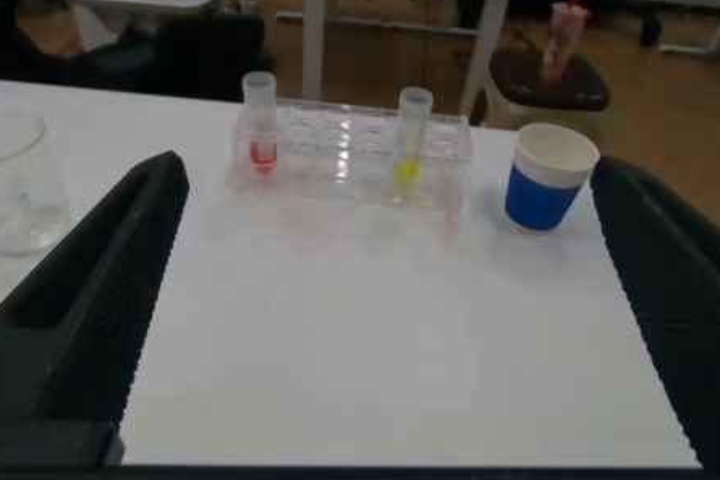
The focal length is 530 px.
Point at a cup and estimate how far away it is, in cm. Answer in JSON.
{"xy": [557, 154], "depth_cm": 48.5}
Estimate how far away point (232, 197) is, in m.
0.55
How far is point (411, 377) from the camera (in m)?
0.40
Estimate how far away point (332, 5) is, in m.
2.68
